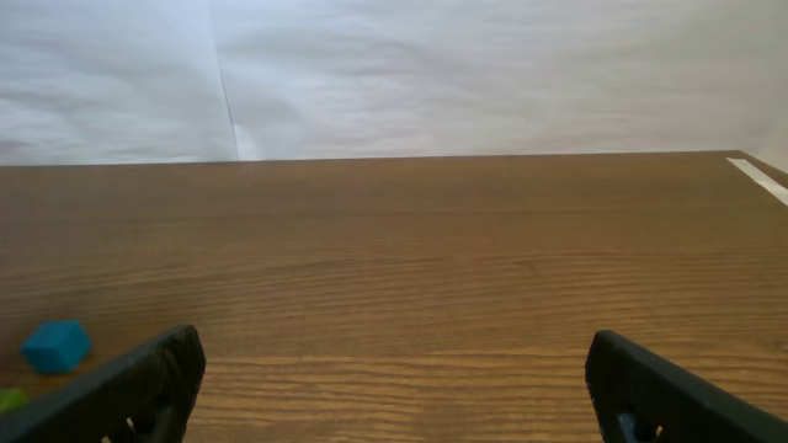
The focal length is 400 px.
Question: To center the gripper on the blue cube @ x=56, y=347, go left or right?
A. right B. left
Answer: B.

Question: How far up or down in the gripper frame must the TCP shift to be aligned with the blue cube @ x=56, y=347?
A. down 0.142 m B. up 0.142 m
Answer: A.

